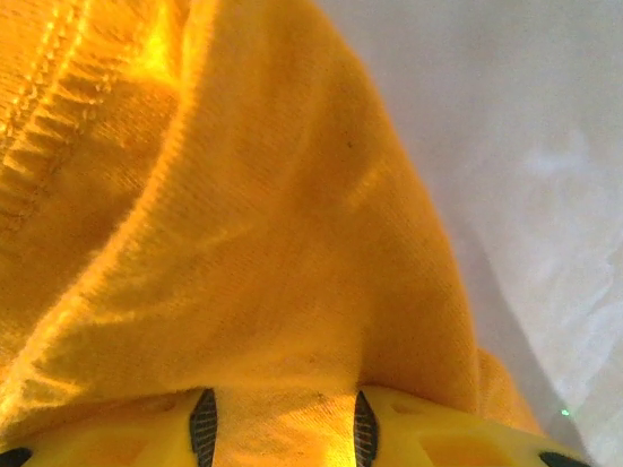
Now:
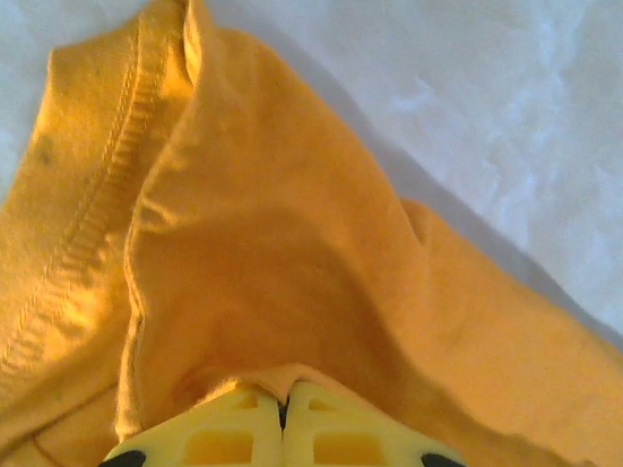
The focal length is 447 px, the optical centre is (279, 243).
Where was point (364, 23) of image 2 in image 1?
[538, 20]
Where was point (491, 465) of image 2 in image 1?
out of view
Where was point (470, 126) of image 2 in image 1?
[611, 211]
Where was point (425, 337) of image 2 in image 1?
out of view
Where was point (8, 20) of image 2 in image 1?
out of view
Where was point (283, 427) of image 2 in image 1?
on the gripper
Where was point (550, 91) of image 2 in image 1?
out of view
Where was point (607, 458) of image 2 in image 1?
out of view
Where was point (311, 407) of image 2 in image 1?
on the gripper
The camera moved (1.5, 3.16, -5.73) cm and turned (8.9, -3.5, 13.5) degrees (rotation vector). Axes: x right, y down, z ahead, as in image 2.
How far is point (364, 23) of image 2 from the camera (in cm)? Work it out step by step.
Match in image 1: (538, 20)
Lens distortion: small
Without the rotation = (538, 20) rotated by (-8.9, 3.5, -13.5) degrees = (505, 41)
Parallax in x = 505 - 364 = 141 px
Pixels from centre = 505 - 279 = 226 px
Depth = (focal length * move right - pixels from centre * move ahead) / parallax = (447 * 1.5 - 226 * (-5.73)) / 141 = (670.5 - (-1294.98)) / 141 = 1965.48 / 141 = 13.9 cm
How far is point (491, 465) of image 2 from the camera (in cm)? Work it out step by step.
Match in image 1: out of view, so can't triangulate
Depth by eye ≈ 19.6 cm
